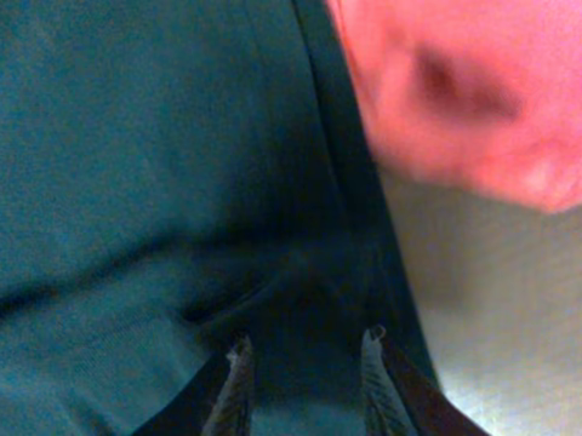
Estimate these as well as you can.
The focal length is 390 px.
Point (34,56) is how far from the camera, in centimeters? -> 13.7 cm
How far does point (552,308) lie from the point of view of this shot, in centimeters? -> 10.8 cm
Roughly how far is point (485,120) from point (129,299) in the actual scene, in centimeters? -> 11.9 cm
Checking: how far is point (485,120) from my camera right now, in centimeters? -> 9.6 cm
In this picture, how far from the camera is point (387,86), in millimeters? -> 103 mm
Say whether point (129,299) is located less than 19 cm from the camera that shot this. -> yes
